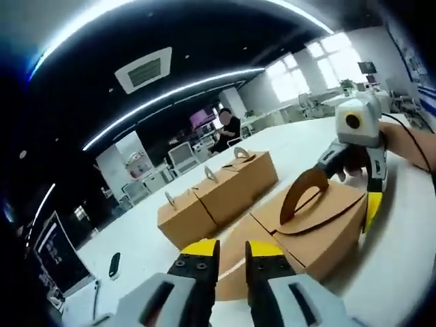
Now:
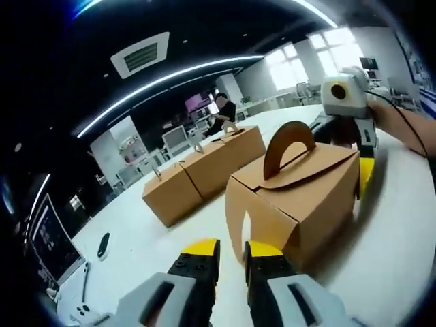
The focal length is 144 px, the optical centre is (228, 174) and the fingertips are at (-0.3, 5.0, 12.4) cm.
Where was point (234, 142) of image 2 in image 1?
[246, 169]
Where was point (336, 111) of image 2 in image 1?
[350, 140]
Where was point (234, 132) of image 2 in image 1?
[245, 158]
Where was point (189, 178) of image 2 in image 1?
[204, 207]
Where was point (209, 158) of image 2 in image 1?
[223, 187]
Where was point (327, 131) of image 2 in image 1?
[340, 160]
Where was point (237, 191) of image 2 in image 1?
[258, 230]
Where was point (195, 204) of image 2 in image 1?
[209, 230]
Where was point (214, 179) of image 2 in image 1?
[228, 207]
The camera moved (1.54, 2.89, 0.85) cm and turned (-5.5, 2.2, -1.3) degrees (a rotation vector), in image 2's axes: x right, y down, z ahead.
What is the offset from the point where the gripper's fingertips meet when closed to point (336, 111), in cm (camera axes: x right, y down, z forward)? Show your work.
Same point in image 1: (350, 140)
Lens distortion: too large to triangulate
Depth by eye ≈ 15.7 cm
Right of the camera ≈ 16.4 cm
Down from the camera ≈ -9.6 cm
From the fingertips = (right, down, depth) - fingertips = (16.4, -9.6, 15.7) - (-0.3, 5.0, 12.4) = (16.7, -14.6, 3.3) cm
Would closing now pinch that exact spot? no
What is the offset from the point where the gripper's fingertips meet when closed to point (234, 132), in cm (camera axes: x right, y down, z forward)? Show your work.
Same point in image 1: (245, 158)
Lens distortion: too large to triangulate
Depth by eye ≈ 32.5 cm
Right of the camera ≈ 1.2 cm
Down from the camera ≈ -9.8 cm
From the fingertips = (right, down, depth) - fingertips = (1.2, -9.8, 32.5) - (-0.3, 5.0, 12.4) = (1.5, -14.8, 20.1) cm
Would closing now pinch that exact spot? no
